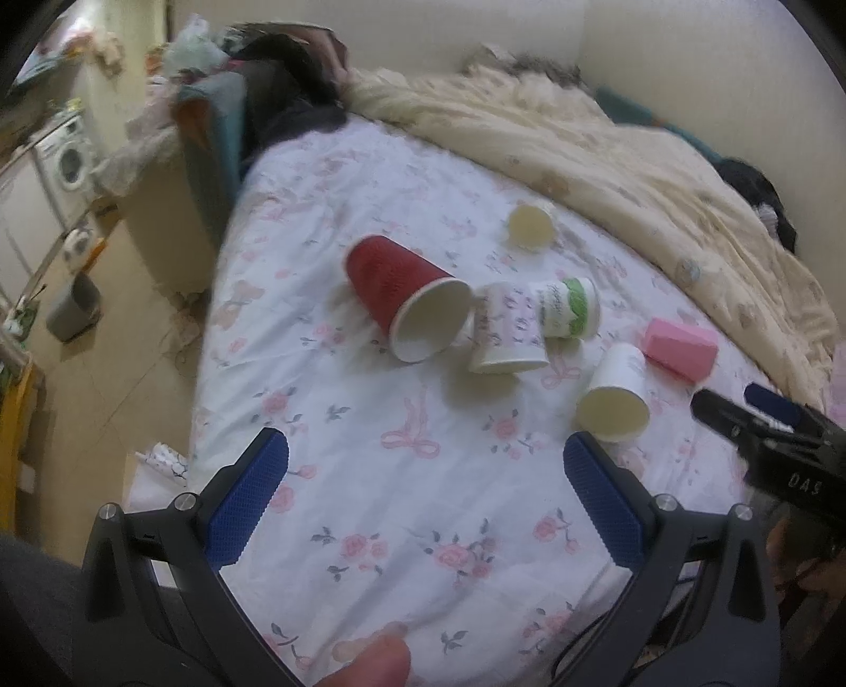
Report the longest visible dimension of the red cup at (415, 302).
about 12.9 centimetres

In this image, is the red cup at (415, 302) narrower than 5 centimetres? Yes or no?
no

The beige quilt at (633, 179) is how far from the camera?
about 54.4 centimetres

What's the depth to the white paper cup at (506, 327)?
about 26.0 centimetres

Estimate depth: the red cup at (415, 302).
about 25.1 centimetres

